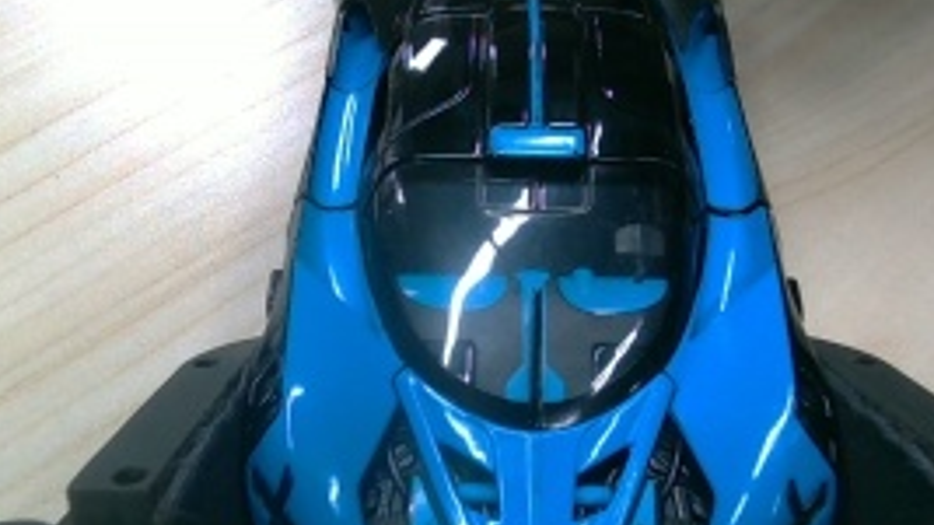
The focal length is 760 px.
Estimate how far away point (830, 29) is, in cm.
15.5
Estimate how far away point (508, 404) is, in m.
0.08
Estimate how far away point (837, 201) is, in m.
0.13
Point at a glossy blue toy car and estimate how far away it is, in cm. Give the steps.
Position in the image: (540, 481)
Edge pixels: (267, 337), (802, 337)
Span in the image = 802 - 267 = 535 px
Physical span ≈ 5.7 cm
Depth = focal length · physical span / span in the image = 760 · 5.7 / 535 = 8.1 cm
